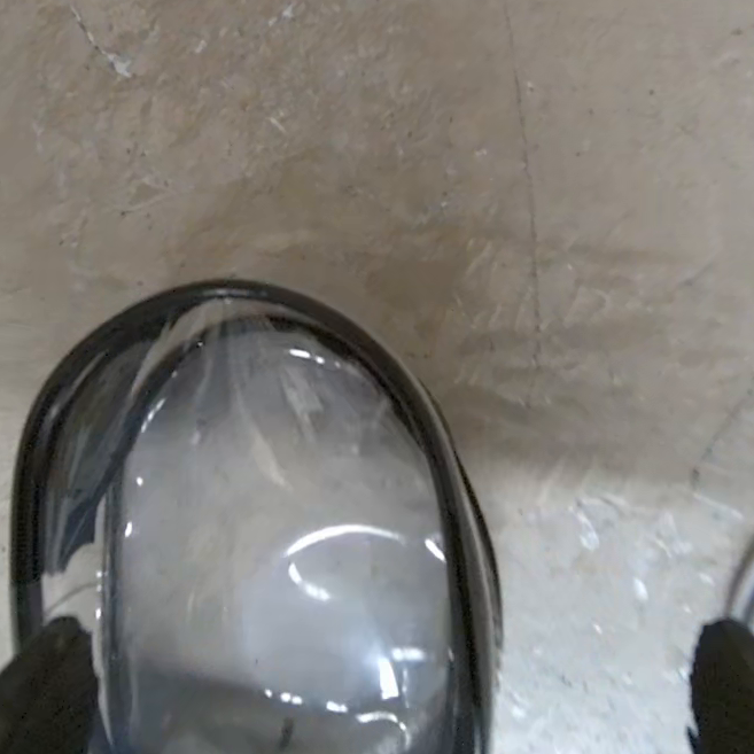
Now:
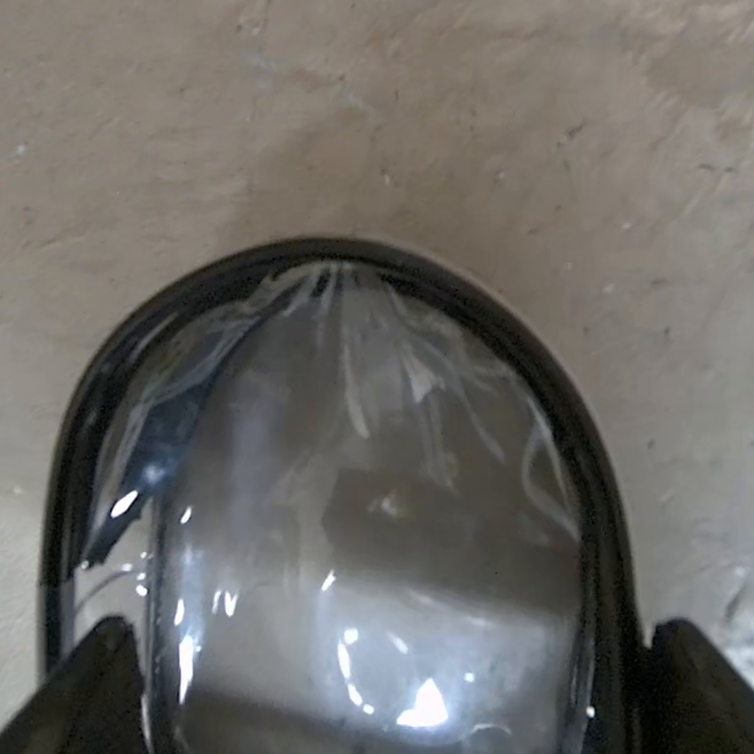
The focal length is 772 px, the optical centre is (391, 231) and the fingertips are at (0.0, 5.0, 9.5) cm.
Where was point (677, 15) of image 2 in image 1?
[386, 241]
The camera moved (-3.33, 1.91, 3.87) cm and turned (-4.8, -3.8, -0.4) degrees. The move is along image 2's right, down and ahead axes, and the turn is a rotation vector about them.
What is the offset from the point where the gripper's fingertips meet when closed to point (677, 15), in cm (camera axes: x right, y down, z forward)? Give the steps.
In image 1: (386, 241)
Lens distortion: small
Corrected for the turn = (386, 241) rotated by (4.8, 3.8, 0.4) degrees = (437, 176)
Disparity in x = 437 - 677 = -240 px
Pixels from centre = 437 - 391 = 46 px
Depth = (focal length · move right - pixels from centre · move ahead) / disparity = (772 · (-3.33) - 46 · 3.87) / (-240) = (-2570.76 - 178.02) / (-240) = -2748.78 / (-240) = 11.5 cm
Right of the camera ≈ 4.3 cm
Down from the camera ≈ -3.0 cm
From the fingertips = (right, down, depth) - fingertips = (4.3, -3.0, 11.5) - (0.0, 5.0, 9.5) = (4.3, -8.0, 2.0) cm
Between the fingers? no
